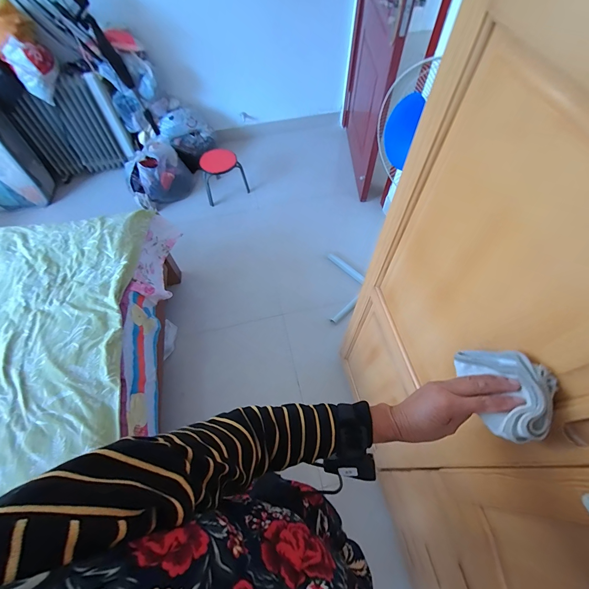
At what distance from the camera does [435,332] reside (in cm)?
57.5

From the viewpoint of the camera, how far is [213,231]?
2.117 m

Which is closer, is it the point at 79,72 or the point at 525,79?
the point at 525,79

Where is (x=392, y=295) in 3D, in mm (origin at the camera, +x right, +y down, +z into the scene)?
(238, 2, 736)

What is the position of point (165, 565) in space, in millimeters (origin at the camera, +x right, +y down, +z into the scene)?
(-75, 158, 178)

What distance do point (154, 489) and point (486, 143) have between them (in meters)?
0.497

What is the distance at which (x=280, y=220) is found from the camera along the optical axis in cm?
212.0

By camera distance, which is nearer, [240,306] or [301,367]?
[301,367]

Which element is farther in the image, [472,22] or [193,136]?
[193,136]

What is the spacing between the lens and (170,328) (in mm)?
1514

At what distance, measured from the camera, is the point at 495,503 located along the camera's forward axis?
506 mm

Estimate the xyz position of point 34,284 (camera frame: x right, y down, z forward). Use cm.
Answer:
(-96.6, -3.6, 112.9)

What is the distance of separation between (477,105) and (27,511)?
0.554 metres

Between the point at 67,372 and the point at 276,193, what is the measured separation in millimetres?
1660

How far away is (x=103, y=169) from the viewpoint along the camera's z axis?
2.210 m

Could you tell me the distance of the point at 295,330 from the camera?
166.3cm

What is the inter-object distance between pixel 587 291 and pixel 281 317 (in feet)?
4.673

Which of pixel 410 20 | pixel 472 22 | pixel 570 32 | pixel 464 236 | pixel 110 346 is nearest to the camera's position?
pixel 570 32

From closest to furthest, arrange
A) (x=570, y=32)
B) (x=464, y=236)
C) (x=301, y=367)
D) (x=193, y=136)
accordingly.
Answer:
(x=570, y=32) < (x=464, y=236) < (x=301, y=367) < (x=193, y=136)

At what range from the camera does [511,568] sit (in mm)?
499

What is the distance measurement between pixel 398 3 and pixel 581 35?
1302mm

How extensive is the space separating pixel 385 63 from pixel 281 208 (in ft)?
3.321

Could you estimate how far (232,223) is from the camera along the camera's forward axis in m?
2.130
